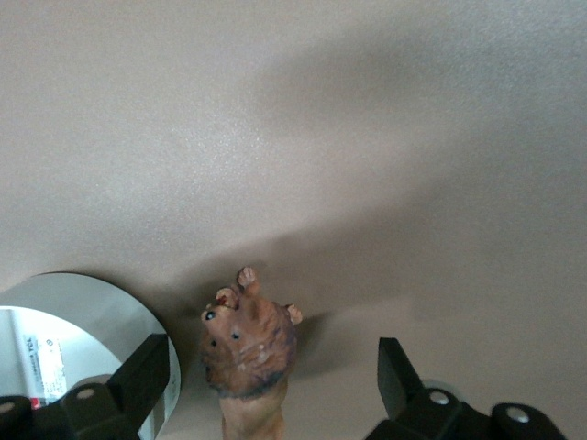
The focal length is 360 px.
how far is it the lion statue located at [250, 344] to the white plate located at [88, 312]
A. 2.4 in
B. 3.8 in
B
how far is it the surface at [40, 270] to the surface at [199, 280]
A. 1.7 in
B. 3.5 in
B
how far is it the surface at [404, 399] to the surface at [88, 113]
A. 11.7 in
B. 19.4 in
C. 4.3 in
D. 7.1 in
D
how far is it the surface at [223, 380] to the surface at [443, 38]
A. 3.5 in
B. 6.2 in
B
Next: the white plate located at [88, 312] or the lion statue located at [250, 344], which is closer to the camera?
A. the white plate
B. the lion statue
B
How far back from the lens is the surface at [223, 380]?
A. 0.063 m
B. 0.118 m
B
